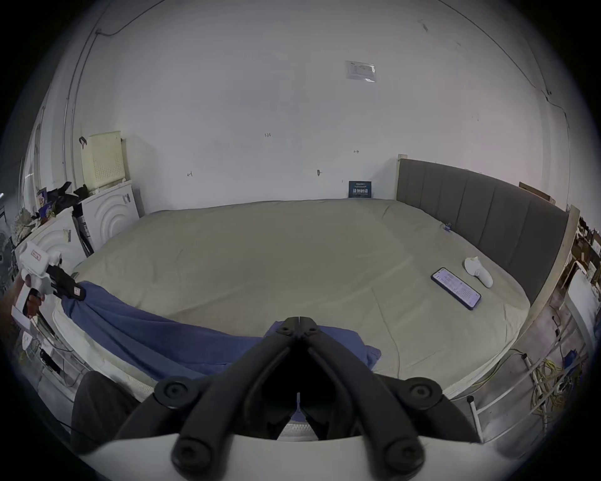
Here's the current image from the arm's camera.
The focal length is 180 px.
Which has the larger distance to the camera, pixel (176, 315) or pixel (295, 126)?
pixel (295, 126)
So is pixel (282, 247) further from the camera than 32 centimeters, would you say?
yes
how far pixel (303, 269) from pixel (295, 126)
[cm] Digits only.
100.0
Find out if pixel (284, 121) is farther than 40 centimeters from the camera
yes
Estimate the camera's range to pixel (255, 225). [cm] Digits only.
80.5
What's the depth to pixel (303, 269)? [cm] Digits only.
49.2
